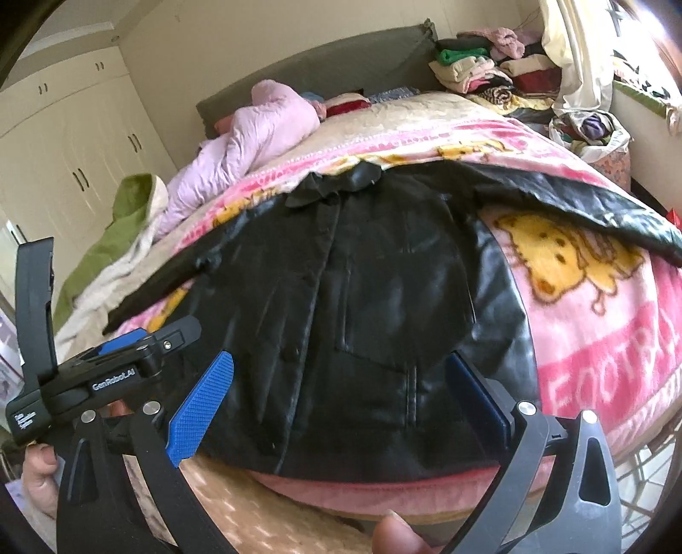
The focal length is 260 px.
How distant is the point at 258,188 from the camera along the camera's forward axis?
718mm

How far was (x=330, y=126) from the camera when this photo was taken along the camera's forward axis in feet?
4.118

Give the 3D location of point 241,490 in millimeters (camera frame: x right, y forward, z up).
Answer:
(-99, 186, -213)

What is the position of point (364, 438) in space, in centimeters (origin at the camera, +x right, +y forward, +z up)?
(1.9, 17.3, -12.1)

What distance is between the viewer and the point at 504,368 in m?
0.163

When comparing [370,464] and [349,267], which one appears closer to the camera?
[370,464]

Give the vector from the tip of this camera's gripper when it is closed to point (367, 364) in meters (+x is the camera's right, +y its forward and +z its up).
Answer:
(0.023, 0.086, -0.036)

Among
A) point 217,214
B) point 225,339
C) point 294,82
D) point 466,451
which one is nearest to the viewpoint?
point 466,451

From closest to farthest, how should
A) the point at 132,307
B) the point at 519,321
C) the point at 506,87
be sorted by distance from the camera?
the point at 519,321, the point at 132,307, the point at 506,87

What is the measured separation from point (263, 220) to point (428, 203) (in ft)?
1.032

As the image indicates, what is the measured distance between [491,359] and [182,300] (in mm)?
425

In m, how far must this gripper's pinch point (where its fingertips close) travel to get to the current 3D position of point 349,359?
0.101

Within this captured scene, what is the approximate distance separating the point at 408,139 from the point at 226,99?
2.002 meters

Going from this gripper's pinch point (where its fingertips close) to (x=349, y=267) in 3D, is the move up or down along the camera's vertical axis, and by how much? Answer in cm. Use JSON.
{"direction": "up", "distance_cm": 5.1}

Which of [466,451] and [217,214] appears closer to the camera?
[466,451]

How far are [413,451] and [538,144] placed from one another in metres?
0.689

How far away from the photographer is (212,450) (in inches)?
7.32

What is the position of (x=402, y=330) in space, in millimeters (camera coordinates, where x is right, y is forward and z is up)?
(57, 227, -45)

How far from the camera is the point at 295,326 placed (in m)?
0.270

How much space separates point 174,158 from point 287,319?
121.05 inches

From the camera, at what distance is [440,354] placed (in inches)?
7.71

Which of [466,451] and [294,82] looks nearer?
[466,451]

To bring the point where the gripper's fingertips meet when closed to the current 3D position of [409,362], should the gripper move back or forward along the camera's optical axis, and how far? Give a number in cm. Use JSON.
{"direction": "forward", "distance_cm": 7.4}

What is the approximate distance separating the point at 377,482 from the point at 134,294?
2.113 ft

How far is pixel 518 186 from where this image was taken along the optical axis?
0.267m

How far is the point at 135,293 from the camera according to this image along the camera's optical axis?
0.494m

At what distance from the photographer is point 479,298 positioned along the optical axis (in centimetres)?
21.3
